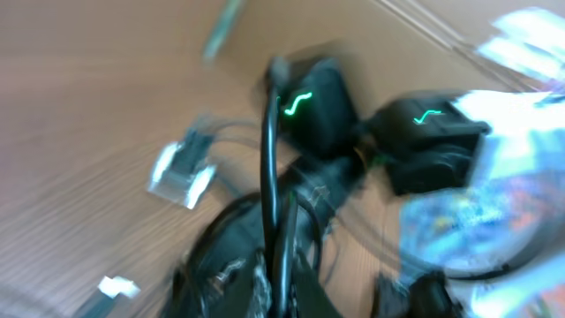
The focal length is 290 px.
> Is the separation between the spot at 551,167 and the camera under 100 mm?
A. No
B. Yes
A. No
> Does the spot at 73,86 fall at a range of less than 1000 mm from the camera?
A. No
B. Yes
B. Yes
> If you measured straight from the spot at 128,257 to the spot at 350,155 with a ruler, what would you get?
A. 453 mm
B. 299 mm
B. 299 mm
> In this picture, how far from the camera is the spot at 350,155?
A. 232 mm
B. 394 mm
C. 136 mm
A. 232 mm
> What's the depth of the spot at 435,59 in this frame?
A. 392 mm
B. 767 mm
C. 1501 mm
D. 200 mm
B. 767 mm
